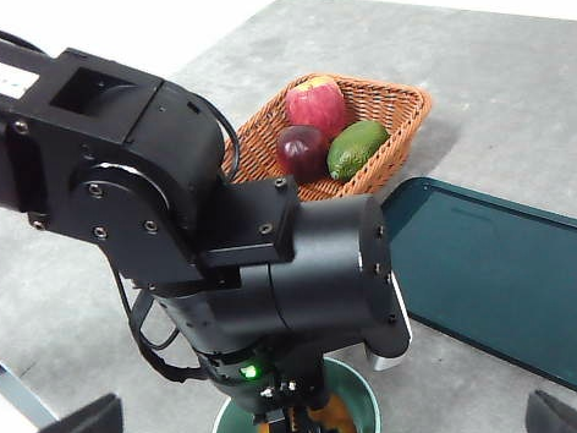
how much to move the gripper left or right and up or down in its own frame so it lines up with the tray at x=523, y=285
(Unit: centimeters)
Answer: 17.2 cm to the right; 10.7 cm down.
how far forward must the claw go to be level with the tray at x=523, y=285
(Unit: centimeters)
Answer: 33.8 cm.
